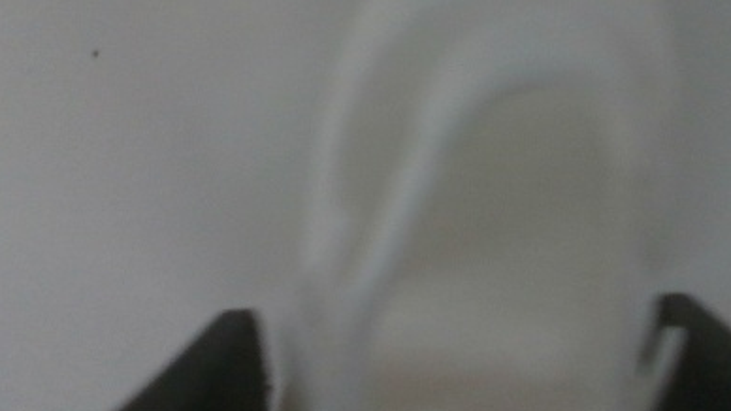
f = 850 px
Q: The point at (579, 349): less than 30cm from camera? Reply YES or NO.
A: YES
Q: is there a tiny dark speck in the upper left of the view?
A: yes, there is
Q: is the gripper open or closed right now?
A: it looks open, with its two dark fingers well apart.
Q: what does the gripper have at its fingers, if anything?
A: a blurry whitish object, contact unclear
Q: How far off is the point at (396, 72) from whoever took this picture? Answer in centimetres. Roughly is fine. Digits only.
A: 14
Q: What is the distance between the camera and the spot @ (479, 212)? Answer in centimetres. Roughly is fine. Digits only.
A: 14
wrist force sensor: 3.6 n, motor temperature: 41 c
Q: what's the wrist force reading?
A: 3.6 n
